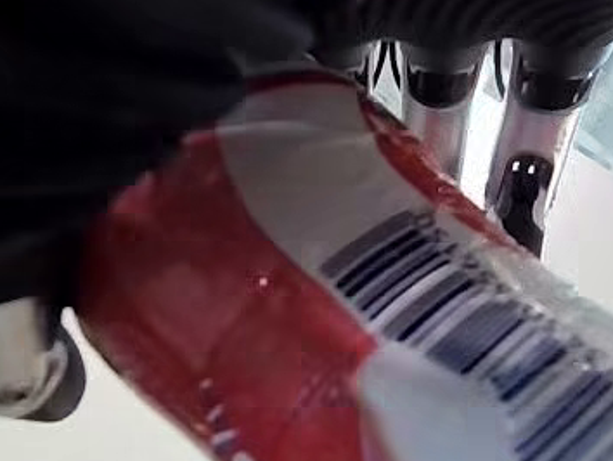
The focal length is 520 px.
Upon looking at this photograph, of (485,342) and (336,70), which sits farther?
(336,70)

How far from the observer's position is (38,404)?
96mm

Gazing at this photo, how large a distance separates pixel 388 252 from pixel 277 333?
0.067 feet

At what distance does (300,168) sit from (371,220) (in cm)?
1.5

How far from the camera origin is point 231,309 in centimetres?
7.8

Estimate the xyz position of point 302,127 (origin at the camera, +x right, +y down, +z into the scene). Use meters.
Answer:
(0.000, -0.017, 0.089)

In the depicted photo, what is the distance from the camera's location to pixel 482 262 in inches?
3.00

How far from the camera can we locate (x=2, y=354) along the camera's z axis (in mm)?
84

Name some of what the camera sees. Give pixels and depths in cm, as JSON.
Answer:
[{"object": "barcode label", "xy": [496, 356], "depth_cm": 6.7}]

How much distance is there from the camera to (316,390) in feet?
0.226

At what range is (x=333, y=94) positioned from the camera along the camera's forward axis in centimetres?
9.2

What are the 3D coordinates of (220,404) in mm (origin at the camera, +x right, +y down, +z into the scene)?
(-13, 26, 75)

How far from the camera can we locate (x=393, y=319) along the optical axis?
0.072m

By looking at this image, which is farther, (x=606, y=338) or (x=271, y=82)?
(x=271, y=82)

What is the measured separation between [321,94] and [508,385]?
0.184 feet

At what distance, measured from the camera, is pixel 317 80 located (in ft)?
0.303

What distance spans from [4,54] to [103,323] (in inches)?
1.71
